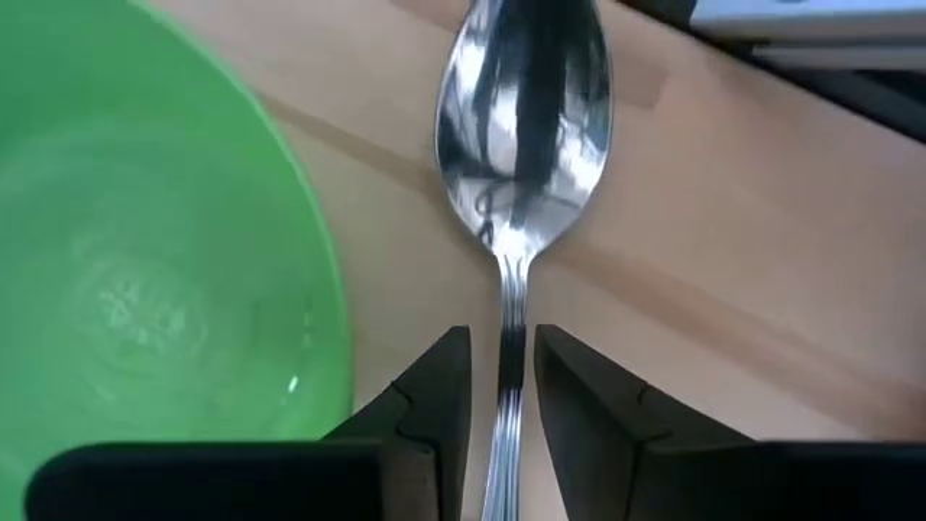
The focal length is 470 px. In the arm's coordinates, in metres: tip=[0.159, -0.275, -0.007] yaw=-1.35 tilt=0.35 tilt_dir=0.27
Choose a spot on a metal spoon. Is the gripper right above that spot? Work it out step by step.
Metal spoon: pixel (517, 130)
Where the gripper would land: (508, 344)
Gap right in the image ~ 0.002 m
Gap up in the image ~ 0.049 m
Image right, in the arm's axes = (cos(yaw), sin(yaw)) = (cos(-1.35), sin(-1.35)) = (0.219, -0.976)
Image up, in the arm's axes = (-sin(yaw), cos(yaw)) = (0.976, 0.219)
Move = gap right * image right + gap up * image up = 0.002 * (0.219, -0.976) + 0.049 * (0.976, 0.219) = (0.048, 0.009) m
Target = tip + move = (0.159, -0.275) + (0.048, 0.009) = (0.207, -0.266) m
Distance to move = sqrt(0.048**2 + 0.009**2) = 0.049 m
Lined up (within 0.02 m)? 0.049 >= 0.02, so no
